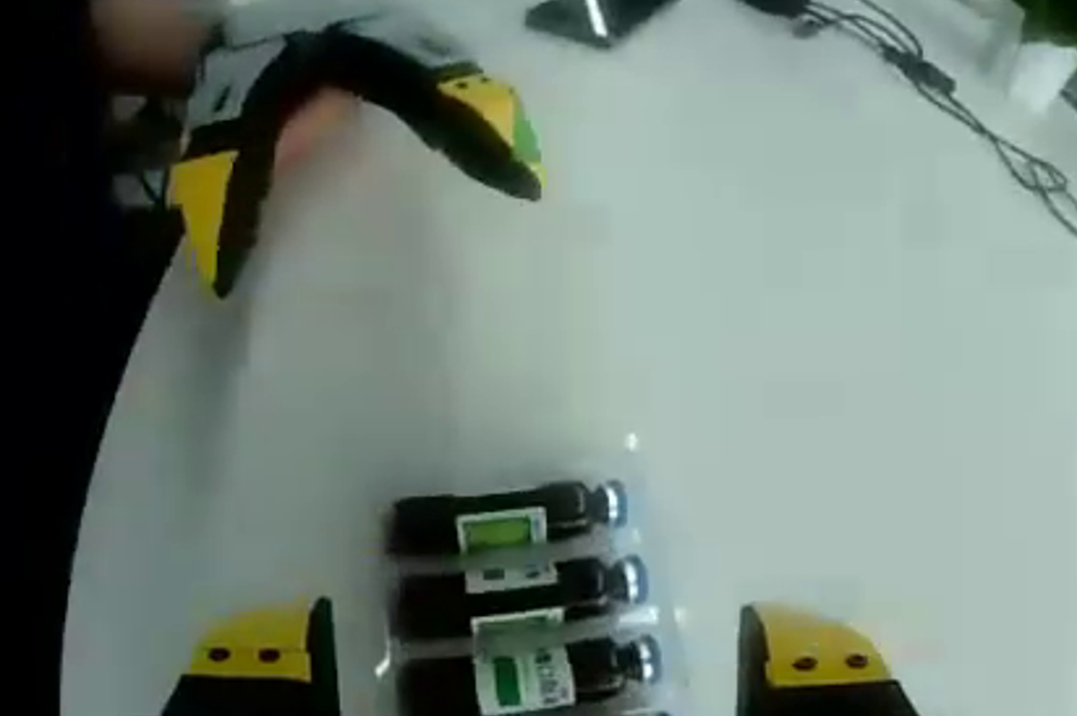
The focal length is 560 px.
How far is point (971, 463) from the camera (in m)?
0.20
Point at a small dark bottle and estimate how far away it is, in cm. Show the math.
Position in the image: (563, 510)
Opposite edges: (389, 531), (625, 506)
Span in the image = √((625 - 389)² + (531 - 506)²) = 237 px
True span ≈ 7.0 cm
Distance from the camera = focal length × true span / span in the image = 560 × 7.0 / 237 = 16.5 cm
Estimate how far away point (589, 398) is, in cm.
19.9
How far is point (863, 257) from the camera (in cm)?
26.5
